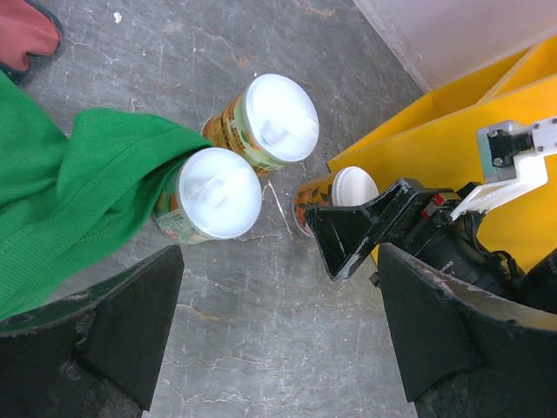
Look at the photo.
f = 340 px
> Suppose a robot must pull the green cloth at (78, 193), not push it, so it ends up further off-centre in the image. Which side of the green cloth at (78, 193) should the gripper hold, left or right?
left
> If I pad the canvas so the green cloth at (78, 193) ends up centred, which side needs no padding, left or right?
right
